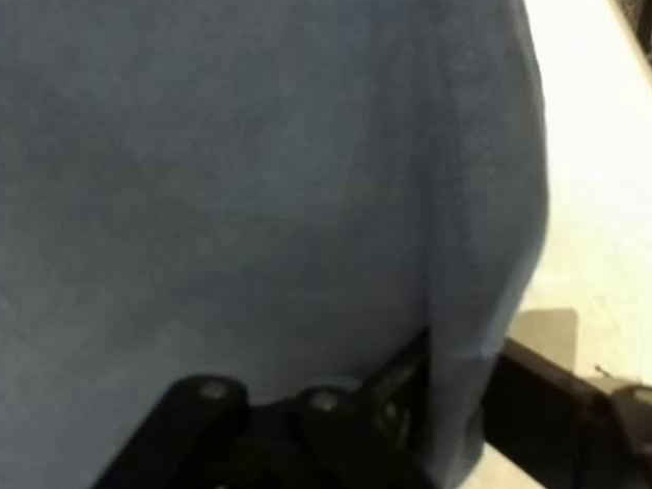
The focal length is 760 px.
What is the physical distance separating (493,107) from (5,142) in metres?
0.093

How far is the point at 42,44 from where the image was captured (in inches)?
5.56

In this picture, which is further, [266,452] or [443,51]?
[443,51]

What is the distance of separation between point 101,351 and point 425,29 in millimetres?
92

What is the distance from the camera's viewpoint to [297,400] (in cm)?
12.2

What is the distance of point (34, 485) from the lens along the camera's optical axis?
0.164m

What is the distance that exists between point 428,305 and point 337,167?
34mm

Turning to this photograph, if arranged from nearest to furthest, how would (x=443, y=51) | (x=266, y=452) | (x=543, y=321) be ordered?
(x=266, y=452)
(x=443, y=51)
(x=543, y=321)

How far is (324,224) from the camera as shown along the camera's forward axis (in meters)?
0.156

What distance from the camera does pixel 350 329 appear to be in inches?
6.37

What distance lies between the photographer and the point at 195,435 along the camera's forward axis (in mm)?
111

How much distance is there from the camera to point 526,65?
14.4 centimetres

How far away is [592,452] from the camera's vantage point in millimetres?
103

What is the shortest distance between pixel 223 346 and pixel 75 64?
0.209 ft

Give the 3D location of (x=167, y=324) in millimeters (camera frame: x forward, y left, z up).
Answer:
(158, 33, -17)

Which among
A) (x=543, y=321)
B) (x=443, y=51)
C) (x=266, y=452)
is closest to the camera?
(x=266, y=452)

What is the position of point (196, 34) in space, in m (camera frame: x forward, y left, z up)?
(0.143, 0.024, 0.039)

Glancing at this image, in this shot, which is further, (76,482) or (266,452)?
(76,482)

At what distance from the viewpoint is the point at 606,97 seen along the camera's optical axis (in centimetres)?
16.0

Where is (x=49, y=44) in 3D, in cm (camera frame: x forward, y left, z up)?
(14.1, 5.1, 3.7)

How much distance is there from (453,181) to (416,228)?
0.045 feet

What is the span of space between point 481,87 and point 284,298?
5.8 centimetres

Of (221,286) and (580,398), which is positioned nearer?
(580,398)
